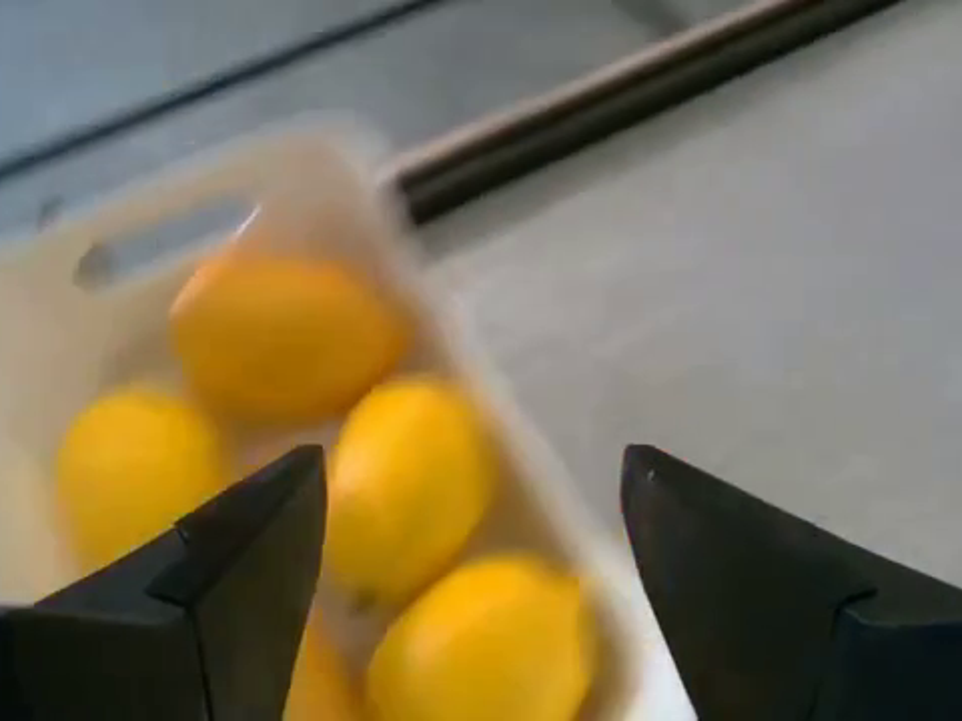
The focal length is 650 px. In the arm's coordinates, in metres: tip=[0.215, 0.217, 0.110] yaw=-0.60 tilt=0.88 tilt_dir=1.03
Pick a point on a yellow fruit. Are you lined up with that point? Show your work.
Yellow fruit: pixel (488, 651)
Going straight down, the gripper lands at: (483, 566)
Error right in the picture: about 0.000 m
Error up in the picture: about -0.021 m
Picture right, in the arm's axes = (cos(yaw), sin(yaw)) = (cos(-0.60), sin(-0.60)) = (0.825, -0.565)
Picture up, in the arm's axes = (-sin(yaw), cos(yaw)) = (0.565, 0.825)
Move = error right * picture right + error up * picture up = 0.000 * (0.825, -0.565) + (-0.021) * (0.565, 0.825) = (-0.012, -0.017) m
Target = tip + move = (0.215, 0.217) + (-0.012, -0.017) = (0.203, 0.200) m
Length of the move = sqrt((-0.012)^2 + (-0.017)^2) = 0.021 m
Lined up (within 0.02 m)? 0.021 >= 0.02, so no
